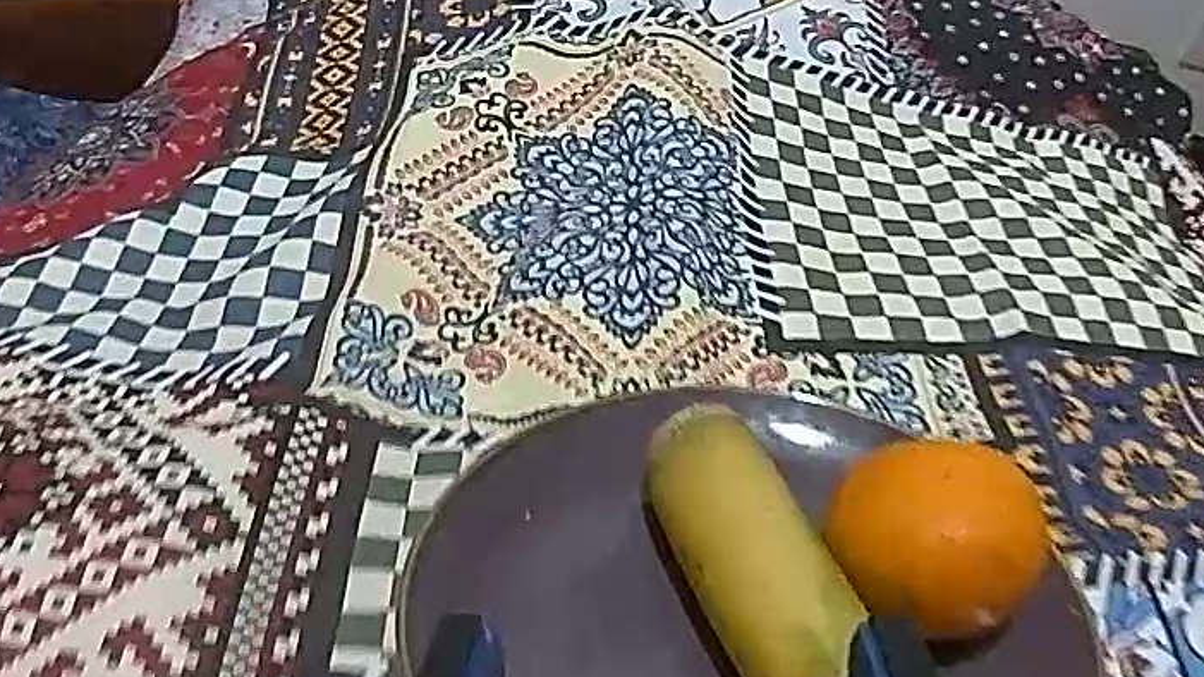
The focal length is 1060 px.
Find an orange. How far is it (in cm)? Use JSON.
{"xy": [940, 536], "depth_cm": 27.4}
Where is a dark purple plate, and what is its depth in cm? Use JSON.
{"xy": [559, 645], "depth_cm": 27.3}
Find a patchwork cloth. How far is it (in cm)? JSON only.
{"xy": [631, 196], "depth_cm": 43.4}
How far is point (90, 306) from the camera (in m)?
0.372
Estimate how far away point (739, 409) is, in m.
0.348
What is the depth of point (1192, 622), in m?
0.306
